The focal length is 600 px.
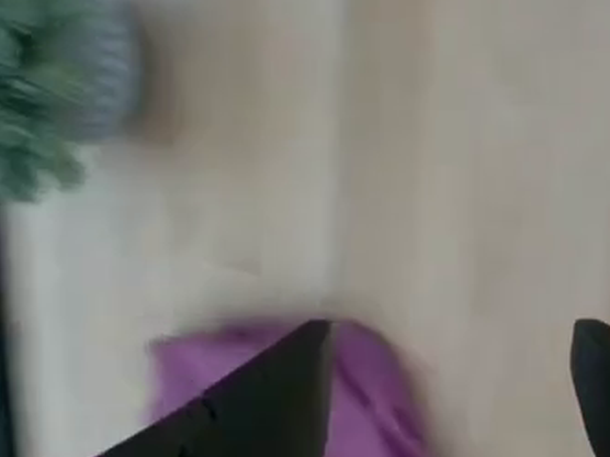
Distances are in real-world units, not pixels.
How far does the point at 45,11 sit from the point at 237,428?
28.2 centimetres

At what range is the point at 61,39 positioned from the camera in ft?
0.984

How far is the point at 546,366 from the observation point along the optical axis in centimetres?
25.0

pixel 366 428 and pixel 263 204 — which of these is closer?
pixel 366 428

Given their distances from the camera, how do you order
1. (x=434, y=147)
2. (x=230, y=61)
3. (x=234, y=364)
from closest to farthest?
(x=434, y=147), (x=234, y=364), (x=230, y=61)

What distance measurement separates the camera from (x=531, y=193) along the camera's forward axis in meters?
0.244

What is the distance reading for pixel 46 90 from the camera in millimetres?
302

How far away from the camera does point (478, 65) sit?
0.820 feet

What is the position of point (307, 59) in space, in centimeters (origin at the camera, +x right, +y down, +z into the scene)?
(0.3, -8.4, 30.3)

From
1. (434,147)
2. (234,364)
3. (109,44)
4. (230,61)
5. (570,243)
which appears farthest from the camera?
(109,44)

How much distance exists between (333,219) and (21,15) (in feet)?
0.547

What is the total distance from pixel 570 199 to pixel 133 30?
270mm

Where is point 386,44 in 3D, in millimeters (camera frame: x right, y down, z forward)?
(38, -85, 275)

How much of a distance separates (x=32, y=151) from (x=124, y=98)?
64 millimetres

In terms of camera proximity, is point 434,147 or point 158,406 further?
point 158,406

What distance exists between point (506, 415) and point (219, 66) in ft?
0.771

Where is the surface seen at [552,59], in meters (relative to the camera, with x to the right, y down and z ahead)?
(0.101, -0.069, 0.231)

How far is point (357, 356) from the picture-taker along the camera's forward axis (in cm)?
29.3

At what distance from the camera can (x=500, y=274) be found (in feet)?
0.842

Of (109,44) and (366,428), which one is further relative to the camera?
(109,44)

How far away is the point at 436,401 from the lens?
0.938ft

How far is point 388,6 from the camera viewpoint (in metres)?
0.272

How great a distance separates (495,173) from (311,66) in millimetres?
109
